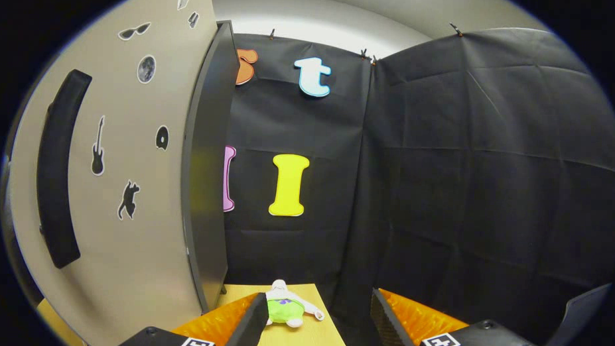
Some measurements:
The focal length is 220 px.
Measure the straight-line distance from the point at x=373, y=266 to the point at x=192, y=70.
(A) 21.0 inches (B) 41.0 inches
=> (B) 41.0 inches
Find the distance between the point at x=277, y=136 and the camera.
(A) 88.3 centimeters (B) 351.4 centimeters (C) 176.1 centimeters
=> (A) 88.3 centimeters
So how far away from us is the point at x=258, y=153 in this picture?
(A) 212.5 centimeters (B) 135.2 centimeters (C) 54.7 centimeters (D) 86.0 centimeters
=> (D) 86.0 centimeters
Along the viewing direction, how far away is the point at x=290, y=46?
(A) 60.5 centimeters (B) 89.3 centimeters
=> (B) 89.3 centimeters
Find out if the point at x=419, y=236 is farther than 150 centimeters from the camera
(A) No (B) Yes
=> (A) No
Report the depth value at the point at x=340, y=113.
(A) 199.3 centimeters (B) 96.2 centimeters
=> (B) 96.2 centimeters
